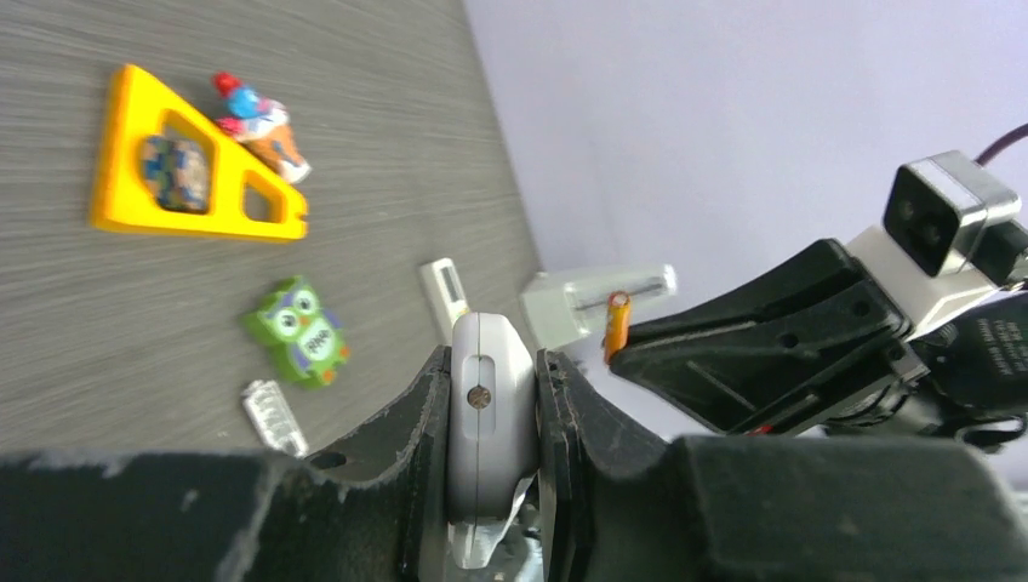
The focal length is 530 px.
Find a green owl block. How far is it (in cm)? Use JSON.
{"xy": [290, 324], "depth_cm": 34.0}
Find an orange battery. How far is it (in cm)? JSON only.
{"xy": [618, 302], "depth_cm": 23.6}
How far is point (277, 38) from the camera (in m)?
0.418
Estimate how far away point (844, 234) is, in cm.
71.6
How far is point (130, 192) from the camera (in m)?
0.271
